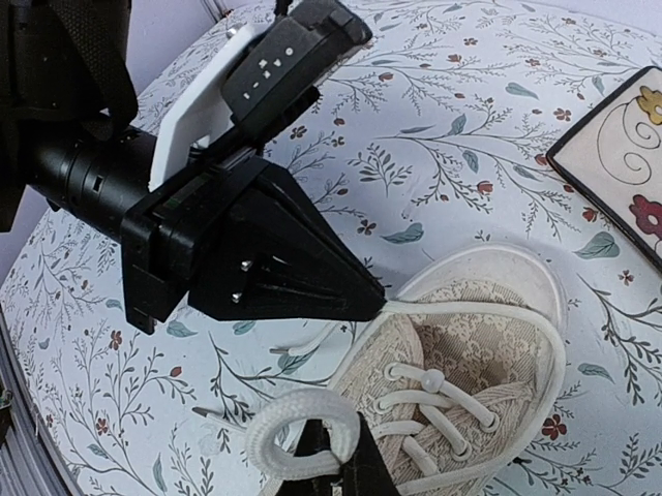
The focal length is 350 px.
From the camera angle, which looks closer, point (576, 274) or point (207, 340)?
point (576, 274)

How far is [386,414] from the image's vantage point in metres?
0.128

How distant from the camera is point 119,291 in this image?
0.286 metres

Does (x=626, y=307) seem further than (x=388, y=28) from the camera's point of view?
No

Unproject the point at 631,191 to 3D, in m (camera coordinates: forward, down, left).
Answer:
(0.178, -0.037, -0.203)

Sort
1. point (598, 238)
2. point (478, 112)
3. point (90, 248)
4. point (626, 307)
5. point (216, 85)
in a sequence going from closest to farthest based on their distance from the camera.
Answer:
point (216, 85), point (626, 307), point (598, 238), point (478, 112), point (90, 248)

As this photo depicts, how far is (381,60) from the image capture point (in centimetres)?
33.6

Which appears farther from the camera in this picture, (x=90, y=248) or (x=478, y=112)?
(x=90, y=248)

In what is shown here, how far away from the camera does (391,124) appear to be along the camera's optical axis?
283mm

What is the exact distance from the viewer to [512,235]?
0.205m

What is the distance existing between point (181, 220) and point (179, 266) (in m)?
0.015

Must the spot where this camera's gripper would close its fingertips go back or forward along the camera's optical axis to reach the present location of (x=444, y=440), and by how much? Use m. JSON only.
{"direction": "forward", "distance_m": 0.023}

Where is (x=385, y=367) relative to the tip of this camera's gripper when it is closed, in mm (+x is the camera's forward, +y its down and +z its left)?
(51, -1, -21)

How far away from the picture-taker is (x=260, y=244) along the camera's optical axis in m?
0.132

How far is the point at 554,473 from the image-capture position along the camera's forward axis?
0.431ft

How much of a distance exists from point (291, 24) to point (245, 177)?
0.068 metres

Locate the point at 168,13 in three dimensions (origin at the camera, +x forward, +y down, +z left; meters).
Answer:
(0.545, -0.464, 0.328)

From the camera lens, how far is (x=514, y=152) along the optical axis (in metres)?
0.233

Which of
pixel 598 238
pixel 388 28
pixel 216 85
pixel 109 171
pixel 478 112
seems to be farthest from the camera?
pixel 388 28

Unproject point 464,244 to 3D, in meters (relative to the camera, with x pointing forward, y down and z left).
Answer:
(0.212, -0.001, -0.083)

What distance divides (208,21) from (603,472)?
893 millimetres

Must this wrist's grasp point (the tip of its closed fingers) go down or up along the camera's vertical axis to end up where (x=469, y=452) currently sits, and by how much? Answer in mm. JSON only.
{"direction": "down", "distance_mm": 27}

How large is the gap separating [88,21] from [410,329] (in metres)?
0.180

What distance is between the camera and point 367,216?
0.245 meters

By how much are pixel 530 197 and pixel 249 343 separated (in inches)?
8.36

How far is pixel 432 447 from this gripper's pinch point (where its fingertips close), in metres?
0.049

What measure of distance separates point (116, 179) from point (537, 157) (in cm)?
26.4
